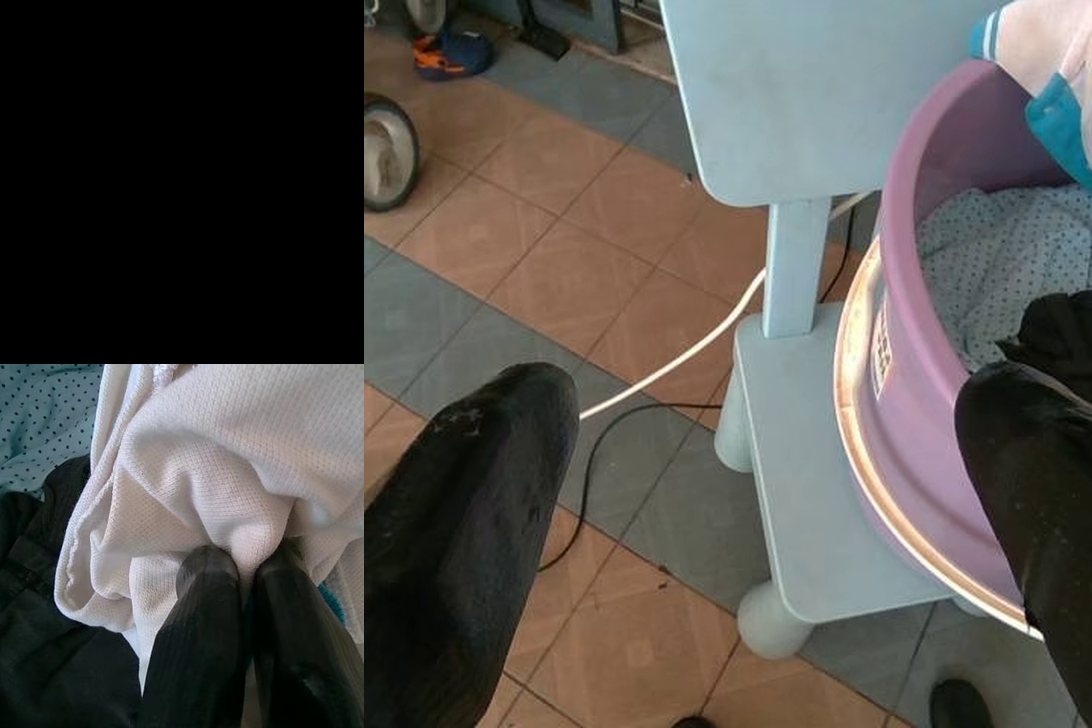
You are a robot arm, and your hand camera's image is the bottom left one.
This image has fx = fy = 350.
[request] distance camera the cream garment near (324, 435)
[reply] That's 5.9 centimetres.
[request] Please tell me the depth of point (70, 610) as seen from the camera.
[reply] Its depth is about 12.6 centimetres.
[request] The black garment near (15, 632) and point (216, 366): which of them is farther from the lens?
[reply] The black garment near (15, 632), it's more distant.
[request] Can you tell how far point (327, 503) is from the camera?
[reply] The camera is 6.9 centimetres from point (327, 503).
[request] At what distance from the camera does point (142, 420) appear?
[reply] The camera is 7.4 centimetres from point (142, 420).
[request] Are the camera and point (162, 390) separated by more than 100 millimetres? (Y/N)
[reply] N
